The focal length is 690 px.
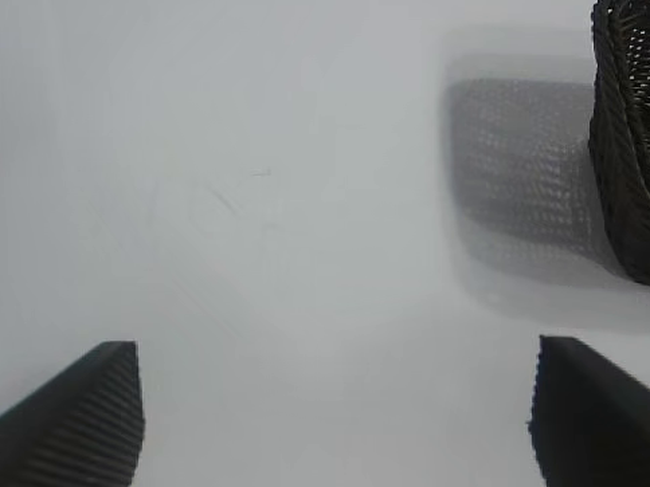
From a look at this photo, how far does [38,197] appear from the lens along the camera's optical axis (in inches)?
17.32

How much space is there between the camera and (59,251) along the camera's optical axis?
0.417 metres

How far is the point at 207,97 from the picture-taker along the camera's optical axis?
500 millimetres

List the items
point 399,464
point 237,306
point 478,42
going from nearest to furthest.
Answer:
point 399,464 < point 237,306 < point 478,42

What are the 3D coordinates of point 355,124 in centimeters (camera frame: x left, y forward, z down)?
(-2.2, 49.0, -8.5)

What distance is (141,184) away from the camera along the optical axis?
0.450 meters

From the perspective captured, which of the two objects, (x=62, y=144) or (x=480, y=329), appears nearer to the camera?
(x=480, y=329)

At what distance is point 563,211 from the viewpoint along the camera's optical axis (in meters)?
0.448

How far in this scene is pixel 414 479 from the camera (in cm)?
34.5

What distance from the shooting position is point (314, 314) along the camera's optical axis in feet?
1.306

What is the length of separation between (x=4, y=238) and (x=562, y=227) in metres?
0.343

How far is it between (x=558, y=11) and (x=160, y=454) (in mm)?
466

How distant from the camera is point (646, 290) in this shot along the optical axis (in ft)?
1.355

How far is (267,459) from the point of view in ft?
1.145

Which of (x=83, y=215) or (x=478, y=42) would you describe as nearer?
(x=83, y=215)

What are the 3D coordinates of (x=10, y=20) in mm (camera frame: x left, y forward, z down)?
(243, 543, -173)

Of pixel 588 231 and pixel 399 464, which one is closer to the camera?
pixel 399 464

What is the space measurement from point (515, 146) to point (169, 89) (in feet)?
0.821

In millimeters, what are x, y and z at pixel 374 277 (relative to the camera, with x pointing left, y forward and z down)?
(-29, 415, 20)

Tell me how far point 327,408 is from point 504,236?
16.0 cm

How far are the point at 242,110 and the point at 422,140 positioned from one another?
0.129m

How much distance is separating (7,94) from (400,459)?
0.366 m

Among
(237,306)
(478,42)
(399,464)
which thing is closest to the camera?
(399,464)
